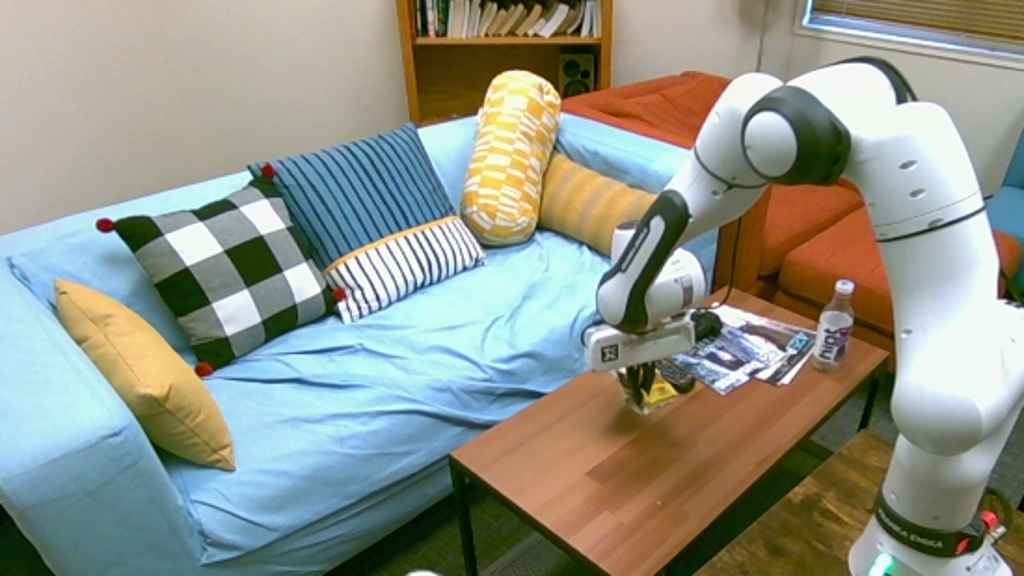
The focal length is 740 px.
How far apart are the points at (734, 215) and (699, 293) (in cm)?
18.8
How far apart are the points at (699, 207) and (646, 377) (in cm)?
43.3
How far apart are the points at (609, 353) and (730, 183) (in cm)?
42.0
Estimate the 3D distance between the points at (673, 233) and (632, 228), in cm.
19.7
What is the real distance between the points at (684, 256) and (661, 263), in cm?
14.1
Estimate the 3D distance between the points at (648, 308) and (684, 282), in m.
0.081
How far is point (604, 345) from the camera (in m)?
1.256
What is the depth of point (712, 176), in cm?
93.6
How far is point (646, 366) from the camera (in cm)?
131.5
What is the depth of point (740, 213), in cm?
97.6
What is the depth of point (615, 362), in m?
1.280
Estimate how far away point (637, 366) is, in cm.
130.8
